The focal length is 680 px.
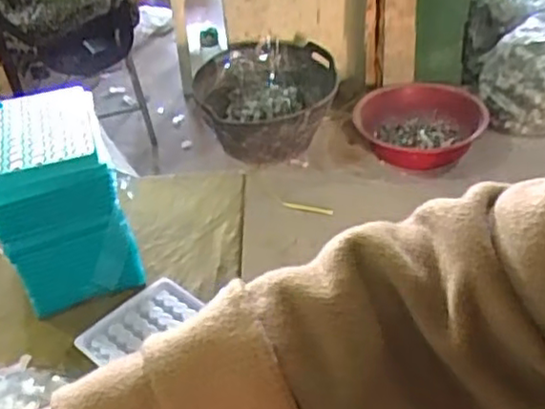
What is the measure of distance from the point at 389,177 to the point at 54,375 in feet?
5.039

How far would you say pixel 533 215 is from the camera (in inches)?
11.08

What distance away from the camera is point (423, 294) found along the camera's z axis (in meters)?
0.306

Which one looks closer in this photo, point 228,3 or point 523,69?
point 523,69

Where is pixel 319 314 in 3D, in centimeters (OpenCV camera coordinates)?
(2.1, 5.0, 31.0)

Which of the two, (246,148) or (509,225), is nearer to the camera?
(509,225)

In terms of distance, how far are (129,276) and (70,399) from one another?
269 millimetres

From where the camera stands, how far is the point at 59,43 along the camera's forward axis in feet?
5.575

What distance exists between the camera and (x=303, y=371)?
30.3cm

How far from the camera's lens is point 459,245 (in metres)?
0.298

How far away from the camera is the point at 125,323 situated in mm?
533

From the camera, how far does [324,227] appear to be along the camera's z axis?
180.6 cm

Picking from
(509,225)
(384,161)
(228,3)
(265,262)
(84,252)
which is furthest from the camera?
(228,3)

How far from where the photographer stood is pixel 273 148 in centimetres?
190.9

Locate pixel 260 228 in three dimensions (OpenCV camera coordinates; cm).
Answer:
(-3.3, 6.3, 177.9)

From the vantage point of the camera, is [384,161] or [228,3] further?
[228,3]

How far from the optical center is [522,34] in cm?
193.4

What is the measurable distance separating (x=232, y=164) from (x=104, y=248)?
1578 mm

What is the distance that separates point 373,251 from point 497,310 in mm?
60

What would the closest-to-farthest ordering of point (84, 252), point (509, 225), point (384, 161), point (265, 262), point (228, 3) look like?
point (509, 225) → point (84, 252) → point (265, 262) → point (384, 161) → point (228, 3)

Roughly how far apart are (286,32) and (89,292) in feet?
5.638

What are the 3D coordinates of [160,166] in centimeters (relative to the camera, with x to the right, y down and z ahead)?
(-34.9, -11.8, 212.3)

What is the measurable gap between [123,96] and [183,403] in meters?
2.090
